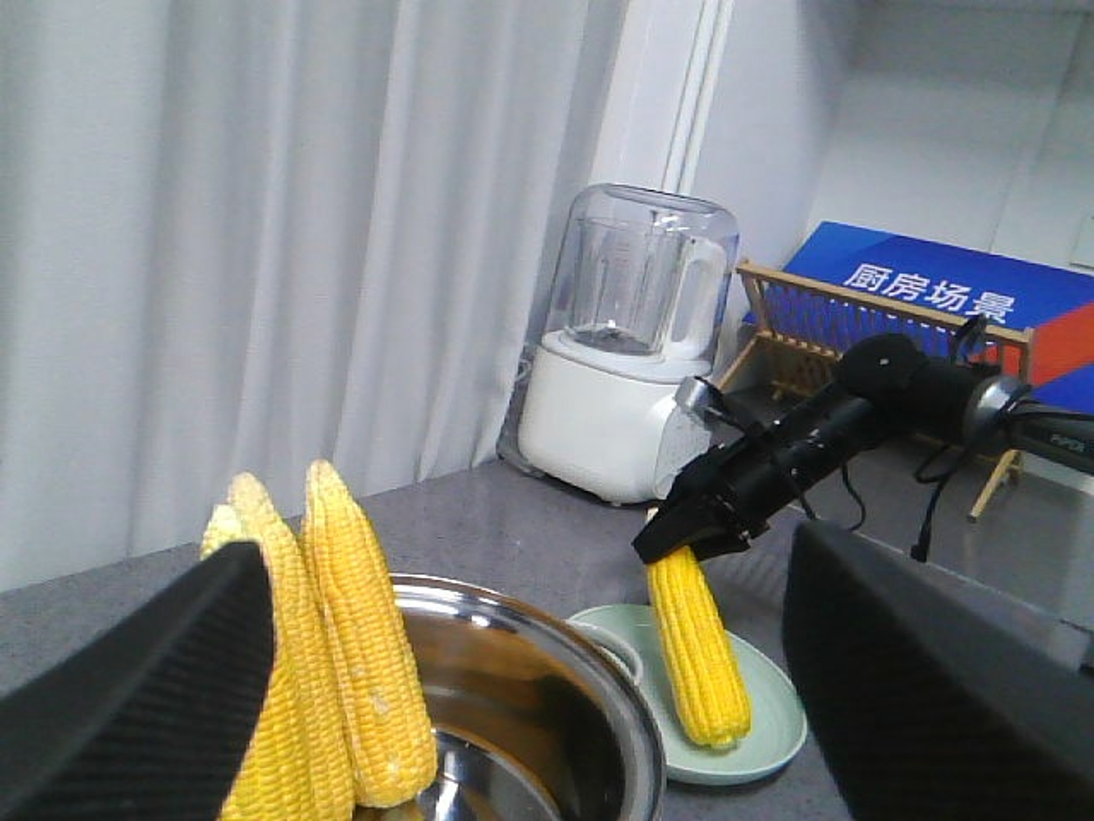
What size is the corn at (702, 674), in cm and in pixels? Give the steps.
Actual size ≈ 14.0 cm
Edges: (663, 558), (726, 744)
Size in the image = √((726 − 663)² + (744 − 558)²) = 196 px
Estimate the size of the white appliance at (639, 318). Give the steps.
Actual size ≈ 36.6 cm
Edges: (600, 496), (667, 193)
Size in the image = √((667 − 600)² + (496 − 193)²) = 310 px
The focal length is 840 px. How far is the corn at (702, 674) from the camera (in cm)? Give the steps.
Distance = focal length × actual size ÷ size in the image = 840 × 14.0 ÷ 196 = 60.0 cm
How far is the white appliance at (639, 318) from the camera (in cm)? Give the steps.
Distance = focal length × actual size ÷ size in the image = 840 × 36.6 ÷ 310 = 99.2 cm
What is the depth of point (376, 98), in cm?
76.2
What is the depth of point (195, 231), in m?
0.682
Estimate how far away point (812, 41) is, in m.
1.380
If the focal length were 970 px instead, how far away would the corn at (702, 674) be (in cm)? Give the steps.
Distance = focal length × actual size ÷ size in the image = 970 × 14.0 ÷ 196 = 69.3 cm
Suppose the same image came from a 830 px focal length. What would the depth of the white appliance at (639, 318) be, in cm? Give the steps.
Distance = focal length × actual size ÷ size in the image = 830 × 36.6 ÷ 310 = 98.0 cm
